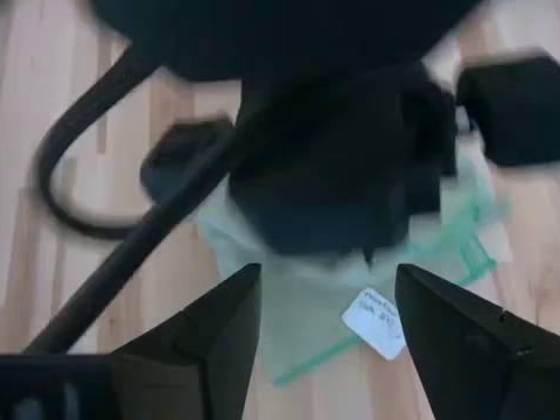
Query: For this image, is the camera closer to pixel (299, 127) or not, when compared with pixel (508, 285)? Answer yes or no.
Result: yes
Query: Compared to pixel (433, 392), how much farther from the lens is pixel (286, 153)?
Result: 1.1 in
Query: Which has the lower depth value, pixel (8, 187) or pixel (386, 113)?
Result: pixel (386, 113)
Query: How much distance separates the camera from pixel (513, 277)?
Result: 11.7 in
Query: I want to know how far pixel (433, 392) is from pixel (508, 285).
Result: 10.3 in
